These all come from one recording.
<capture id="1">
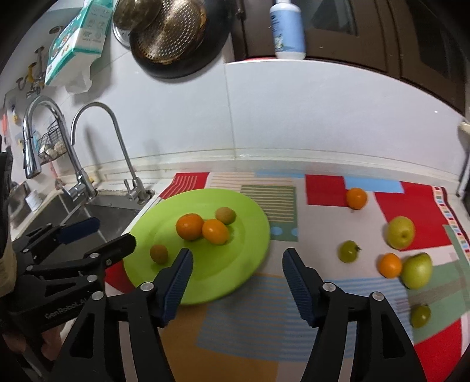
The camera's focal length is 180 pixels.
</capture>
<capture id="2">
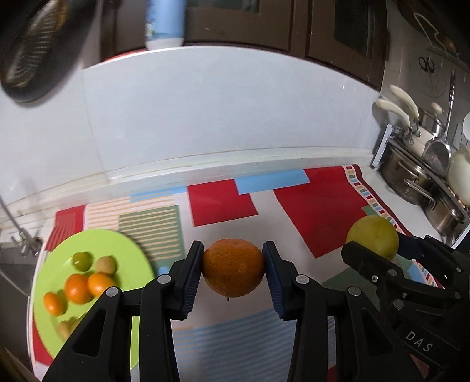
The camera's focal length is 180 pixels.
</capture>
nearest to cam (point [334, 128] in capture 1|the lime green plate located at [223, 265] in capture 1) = lime green plate located at [223, 265] in capture 1
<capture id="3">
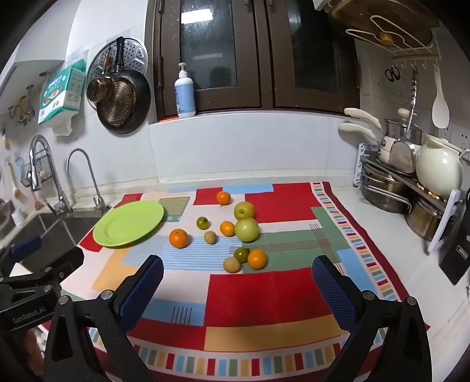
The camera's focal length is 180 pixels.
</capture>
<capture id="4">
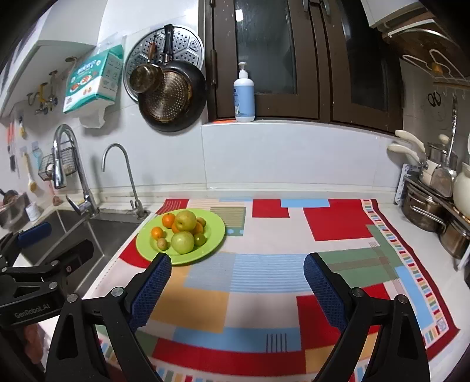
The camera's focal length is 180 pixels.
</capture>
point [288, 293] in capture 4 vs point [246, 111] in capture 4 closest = point [288, 293] in capture 4
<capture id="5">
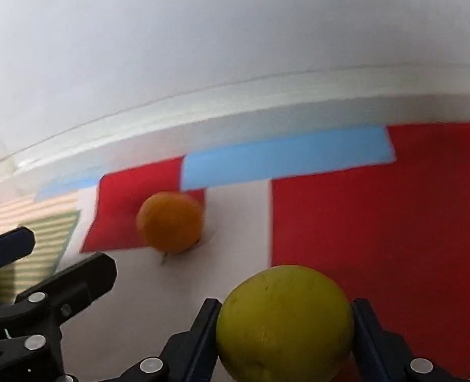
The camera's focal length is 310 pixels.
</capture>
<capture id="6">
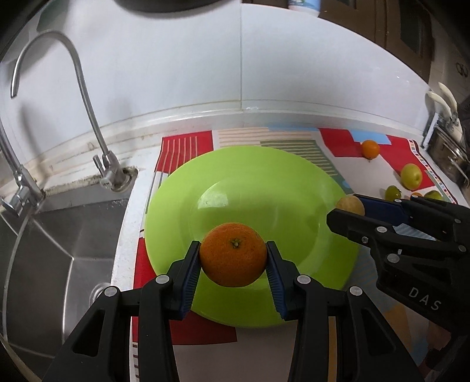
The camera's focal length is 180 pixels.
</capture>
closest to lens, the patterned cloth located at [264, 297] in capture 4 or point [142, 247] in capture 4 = patterned cloth located at [264, 297] in capture 4
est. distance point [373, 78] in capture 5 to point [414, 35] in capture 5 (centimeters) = 5
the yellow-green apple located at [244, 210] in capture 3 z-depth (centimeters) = 42
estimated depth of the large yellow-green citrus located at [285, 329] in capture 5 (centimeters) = 8
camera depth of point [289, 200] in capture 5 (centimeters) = 21
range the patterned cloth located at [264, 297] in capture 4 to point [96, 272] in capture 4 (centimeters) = 40
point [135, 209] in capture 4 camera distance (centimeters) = 52
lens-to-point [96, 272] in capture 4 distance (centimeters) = 32
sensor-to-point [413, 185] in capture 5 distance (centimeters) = 18
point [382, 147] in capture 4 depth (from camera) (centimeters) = 46
